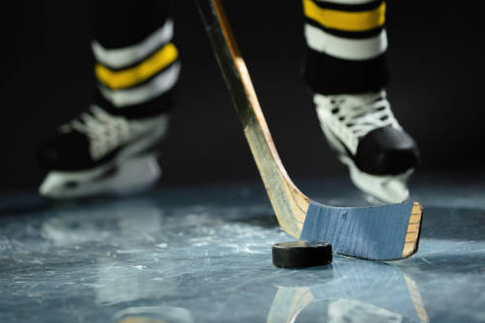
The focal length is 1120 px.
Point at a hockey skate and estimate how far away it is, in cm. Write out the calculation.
Position in the image: (101, 155)
Endpoints: (46, 169), (164, 135)
Span in the image = sqrt((164 - 46)**2 + (169 - 135)**2) = 123 px
Physical span ~ 24.8 cm
Depth = focal length * physical span / span in the image = 1120 * 24.8 / 123 = 225.8 cm
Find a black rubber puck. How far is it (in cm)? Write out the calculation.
Position in the image: (302, 254)
Endpoints: (272, 255), (331, 253)
Span in the image = sqrt((331 - 272)**2 + (255 - 253)**2) = 59 px
Physical span ~ 7.5 cm
Depth = focal length * physical span / span in the image = 1120 * 7.5 / 59 = 142.4 cm
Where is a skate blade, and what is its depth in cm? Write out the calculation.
Position in the image: (103, 180)
Endpoints: (39, 190), (160, 171)
Span in the image = sqrt((160 - 39)**2 + (190 - 171)**2) = 122 px
Physical span ~ 24.9 cm
Depth = focal length * physical span / span in the image = 1120 * 24.9 / 122 = 228.6 cm
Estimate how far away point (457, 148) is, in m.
2.54
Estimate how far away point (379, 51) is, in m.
1.90
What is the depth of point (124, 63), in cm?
219.5
